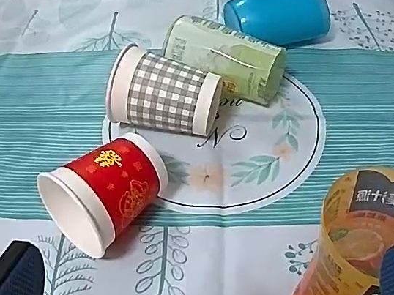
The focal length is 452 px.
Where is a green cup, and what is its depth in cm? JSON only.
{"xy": [229, 58], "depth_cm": 40.1}
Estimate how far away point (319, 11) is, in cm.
46.4
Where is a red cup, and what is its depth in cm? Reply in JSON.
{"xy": [102, 188], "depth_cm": 29.4}
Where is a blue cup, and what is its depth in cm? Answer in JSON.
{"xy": [277, 12], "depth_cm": 46.1}
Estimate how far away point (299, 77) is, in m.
0.46
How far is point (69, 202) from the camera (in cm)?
31.4
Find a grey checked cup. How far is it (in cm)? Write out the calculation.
Pixel: (161, 92)
Edges: (109, 78), (215, 117)
Size in pixels = sqrt((215 - 109)^2 + (117 - 78)^2) = 113 px
Physical size: about 9.4 cm
Distance = focal length * physical size / size in pixels = 452 * 9.4 / 113 = 37.6 cm
